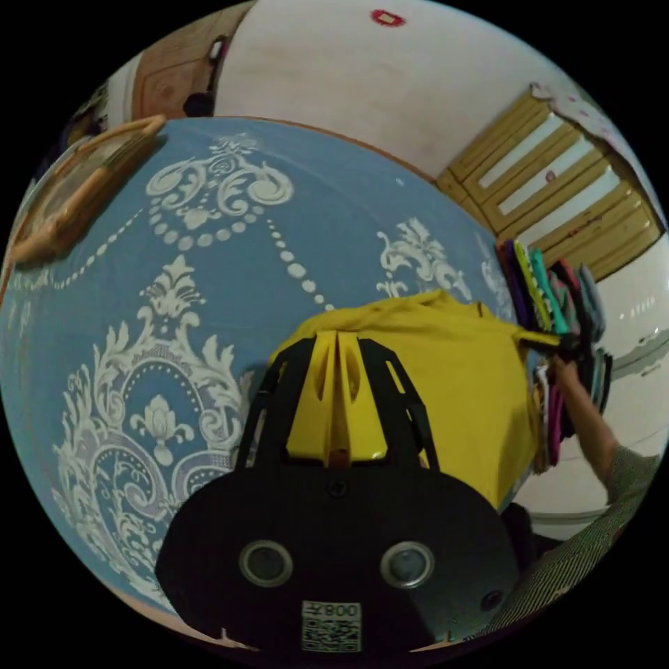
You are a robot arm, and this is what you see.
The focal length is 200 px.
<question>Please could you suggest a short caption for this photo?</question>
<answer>Handling a yellow garment on a bed</answer>
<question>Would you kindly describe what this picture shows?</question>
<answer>A black and yellow gripper is held over a yellow garment on a patterned bed, with a person's arm, stacks of folded clothes and wooden furniture nearby.</answer>
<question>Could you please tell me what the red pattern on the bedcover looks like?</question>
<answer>The pattern is white, not red.</answer>
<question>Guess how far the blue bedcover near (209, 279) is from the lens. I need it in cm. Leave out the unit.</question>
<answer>25</answer>
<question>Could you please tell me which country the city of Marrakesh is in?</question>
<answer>Morocco</answer>
